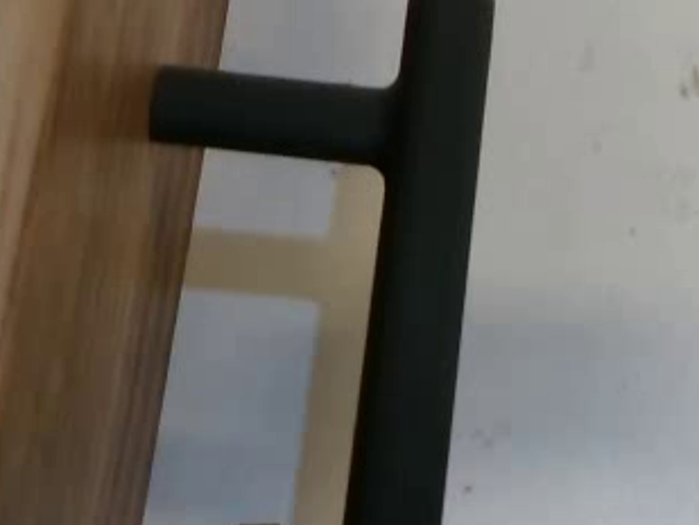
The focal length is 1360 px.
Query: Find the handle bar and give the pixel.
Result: (x=410, y=349)
